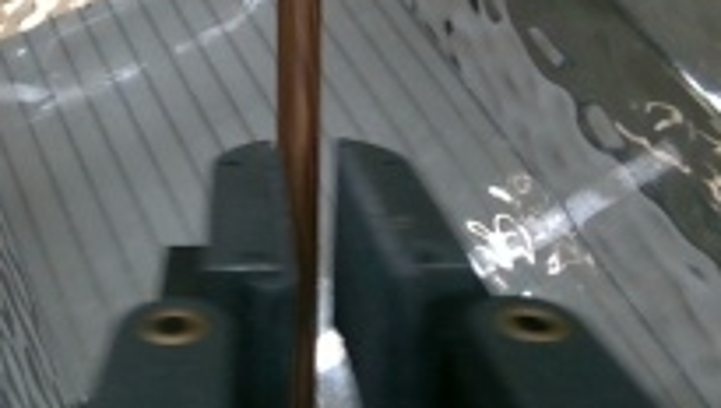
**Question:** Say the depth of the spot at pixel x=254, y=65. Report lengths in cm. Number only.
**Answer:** 24.5

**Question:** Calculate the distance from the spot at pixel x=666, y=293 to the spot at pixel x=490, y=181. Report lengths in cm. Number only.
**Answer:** 5.5

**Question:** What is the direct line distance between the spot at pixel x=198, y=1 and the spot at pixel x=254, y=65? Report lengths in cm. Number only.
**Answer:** 3.3

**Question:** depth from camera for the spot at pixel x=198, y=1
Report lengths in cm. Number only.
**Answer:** 25.3

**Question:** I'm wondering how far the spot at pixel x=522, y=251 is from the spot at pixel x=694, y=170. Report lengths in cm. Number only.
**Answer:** 5.8

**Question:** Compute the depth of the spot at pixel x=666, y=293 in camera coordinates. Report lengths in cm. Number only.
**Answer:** 20.8

